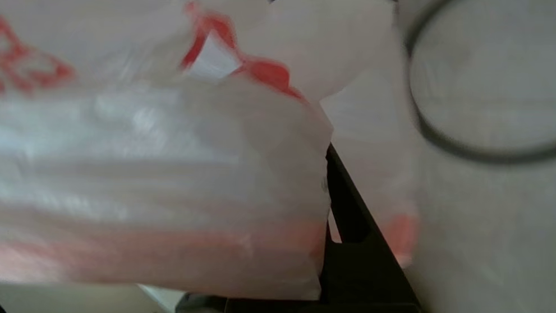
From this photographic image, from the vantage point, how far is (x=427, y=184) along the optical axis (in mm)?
559

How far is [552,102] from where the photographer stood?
16.72 inches

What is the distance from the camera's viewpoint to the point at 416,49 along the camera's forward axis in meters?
0.454

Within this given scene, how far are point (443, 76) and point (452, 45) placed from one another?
0.042 meters

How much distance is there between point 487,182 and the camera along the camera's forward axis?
0.516 metres

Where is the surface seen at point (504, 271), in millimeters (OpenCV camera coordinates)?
(366, 185, 586)

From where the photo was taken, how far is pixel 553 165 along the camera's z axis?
1.525 ft

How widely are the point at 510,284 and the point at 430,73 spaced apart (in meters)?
0.391

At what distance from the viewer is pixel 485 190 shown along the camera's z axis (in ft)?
1.724

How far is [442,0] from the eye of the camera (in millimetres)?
408

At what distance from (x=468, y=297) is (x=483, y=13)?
1.622 ft

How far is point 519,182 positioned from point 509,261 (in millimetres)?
156

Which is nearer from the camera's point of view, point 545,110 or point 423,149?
point 545,110

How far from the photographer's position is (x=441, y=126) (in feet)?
1.632

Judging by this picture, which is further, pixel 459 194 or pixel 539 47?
pixel 459 194

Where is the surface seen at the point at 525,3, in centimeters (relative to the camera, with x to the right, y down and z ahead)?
(26.6, -16.5, 38.1)
